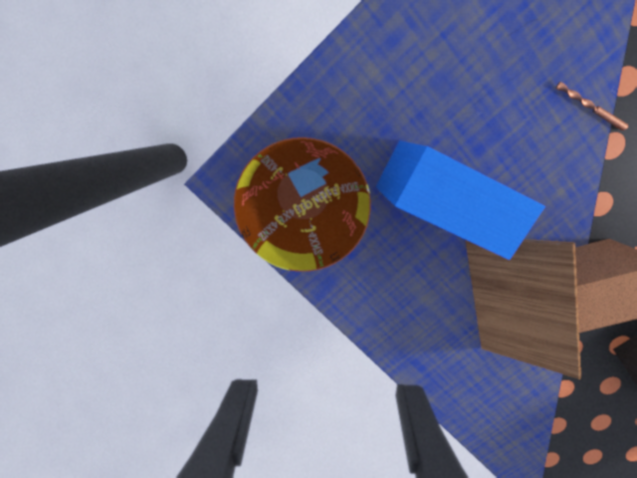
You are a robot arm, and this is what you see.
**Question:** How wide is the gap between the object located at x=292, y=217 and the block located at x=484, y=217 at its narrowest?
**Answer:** 0.6 inches.

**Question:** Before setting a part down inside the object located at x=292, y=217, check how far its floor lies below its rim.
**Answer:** 2.1 inches.

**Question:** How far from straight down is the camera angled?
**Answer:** 18 degrees.

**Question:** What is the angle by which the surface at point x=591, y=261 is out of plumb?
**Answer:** 0 degrees.

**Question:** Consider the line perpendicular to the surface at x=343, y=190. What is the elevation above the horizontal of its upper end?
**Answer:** 37 degrees.

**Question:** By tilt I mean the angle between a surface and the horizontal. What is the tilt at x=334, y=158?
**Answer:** 63 degrees.

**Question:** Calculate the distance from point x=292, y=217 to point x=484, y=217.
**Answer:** 6.2 inches.

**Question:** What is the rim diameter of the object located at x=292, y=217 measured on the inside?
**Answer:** 4.0 inches.

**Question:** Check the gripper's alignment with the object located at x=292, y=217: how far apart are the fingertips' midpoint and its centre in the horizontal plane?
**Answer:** 0.3 inches.

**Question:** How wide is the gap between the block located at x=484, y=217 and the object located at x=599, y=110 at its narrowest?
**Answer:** 3.6 inches.

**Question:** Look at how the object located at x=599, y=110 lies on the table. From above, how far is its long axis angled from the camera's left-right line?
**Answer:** 27 degrees.

